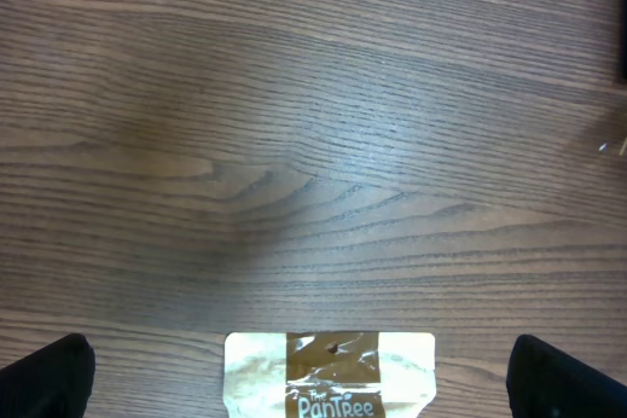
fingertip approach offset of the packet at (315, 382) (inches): 5.1
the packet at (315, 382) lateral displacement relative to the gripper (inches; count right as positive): 0.6
